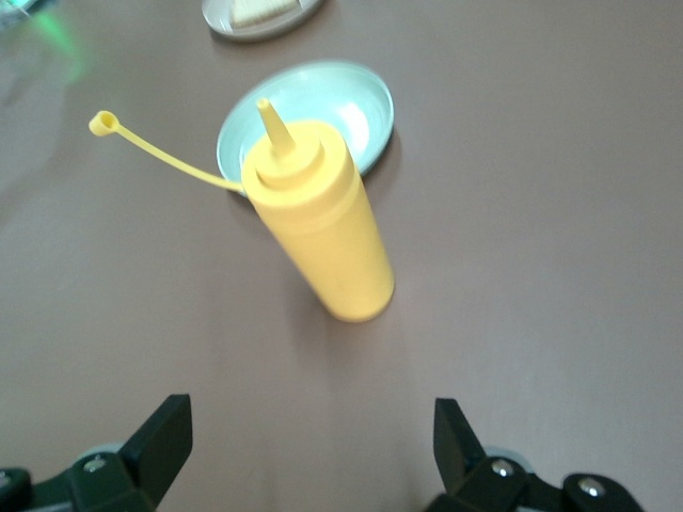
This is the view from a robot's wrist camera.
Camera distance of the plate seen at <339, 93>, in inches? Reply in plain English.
The distance from the camera to the plate seen at <339, 93> is 18.9 inches.
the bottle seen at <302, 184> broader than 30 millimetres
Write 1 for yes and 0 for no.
1
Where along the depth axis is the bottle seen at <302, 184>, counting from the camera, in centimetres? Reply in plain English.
The bottle seen at <302, 184> has a depth from the camera of 20.5 centimetres.
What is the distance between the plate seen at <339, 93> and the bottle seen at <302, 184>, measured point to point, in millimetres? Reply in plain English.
The real-world distance between the plate seen at <339, 93> and the bottle seen at <302, 184> is approximately 316 millimetres.
